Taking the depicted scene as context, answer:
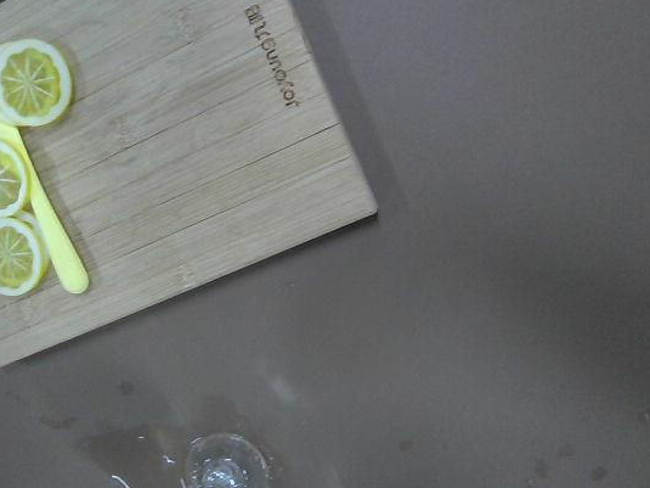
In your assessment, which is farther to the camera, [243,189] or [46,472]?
[46,472]

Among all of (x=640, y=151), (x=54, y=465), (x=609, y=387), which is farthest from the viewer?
(x=54, y=465)

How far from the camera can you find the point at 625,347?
0.380 m

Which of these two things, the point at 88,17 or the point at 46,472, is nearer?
the point at 88,17

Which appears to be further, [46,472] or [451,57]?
[46,472]

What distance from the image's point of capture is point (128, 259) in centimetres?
40.5

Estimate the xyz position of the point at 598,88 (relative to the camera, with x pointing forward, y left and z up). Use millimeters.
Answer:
(354, -170, 97)

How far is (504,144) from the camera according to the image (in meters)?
0.369

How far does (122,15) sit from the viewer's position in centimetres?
37.5

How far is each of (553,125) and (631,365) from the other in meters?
0.167

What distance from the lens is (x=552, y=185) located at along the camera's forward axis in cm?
36.9

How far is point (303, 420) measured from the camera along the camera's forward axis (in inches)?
16.71

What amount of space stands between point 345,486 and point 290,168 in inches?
9.54

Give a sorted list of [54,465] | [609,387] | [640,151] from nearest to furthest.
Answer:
[640,151], [609,387], [54,465]

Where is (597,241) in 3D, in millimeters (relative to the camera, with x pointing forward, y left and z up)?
(371, -176, 2)

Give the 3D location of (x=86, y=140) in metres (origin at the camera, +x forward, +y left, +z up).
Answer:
(0.394, 0.170, 0.074)

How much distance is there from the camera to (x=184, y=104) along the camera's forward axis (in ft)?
1.245

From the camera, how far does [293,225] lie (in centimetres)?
38.4

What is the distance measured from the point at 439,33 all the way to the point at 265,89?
0.118m

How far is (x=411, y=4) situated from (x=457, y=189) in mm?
123

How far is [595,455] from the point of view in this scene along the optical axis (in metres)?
0.395

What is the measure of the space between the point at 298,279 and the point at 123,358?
0.157 meters

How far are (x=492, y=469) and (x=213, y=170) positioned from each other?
290 mm
